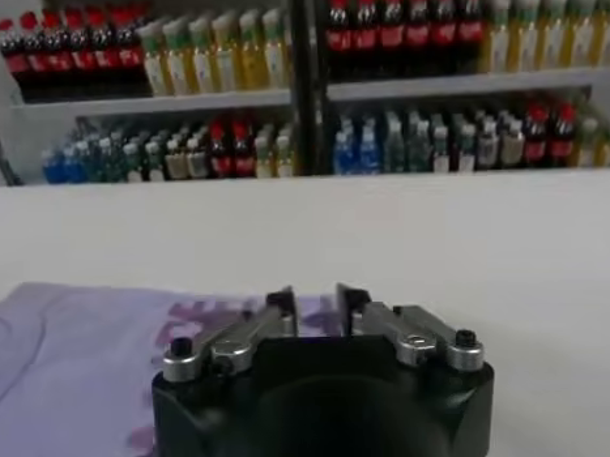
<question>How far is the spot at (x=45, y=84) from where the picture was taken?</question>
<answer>53.3 in</answer>
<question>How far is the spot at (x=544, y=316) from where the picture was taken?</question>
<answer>11.7 in</answer>
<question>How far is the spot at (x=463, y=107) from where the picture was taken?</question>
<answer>56.5 in</answer>
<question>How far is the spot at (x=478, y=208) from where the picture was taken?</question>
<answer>17.1 in</answer>
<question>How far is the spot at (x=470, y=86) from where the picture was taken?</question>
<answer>46.4 in</answer>
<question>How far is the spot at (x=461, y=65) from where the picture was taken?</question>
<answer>47.7 in</answer>
